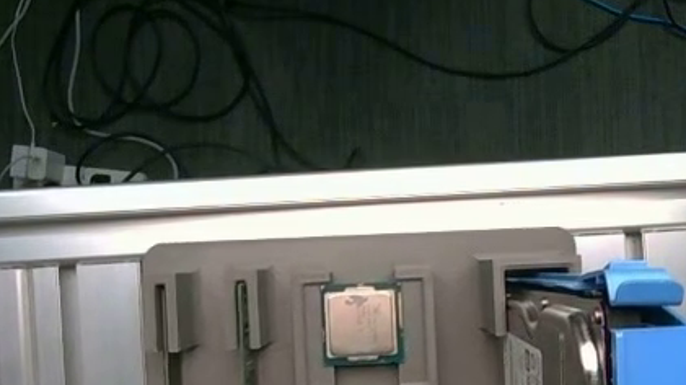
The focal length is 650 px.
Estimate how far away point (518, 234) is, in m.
0.313
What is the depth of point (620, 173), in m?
0.320
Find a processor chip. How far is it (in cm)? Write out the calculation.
Location: (360, 312)
Edges: (361, 284), (364, 364)
Size in pixels = √((364 − 361)² + (364 − 284)²) = 80 px
Actual size ≈ 3.7 cm
Distance from the camera = focal length × actual size ÷ size in pixels = 650 × 3.7 ÷ 80 = 30.1 cm
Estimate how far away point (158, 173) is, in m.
1.143
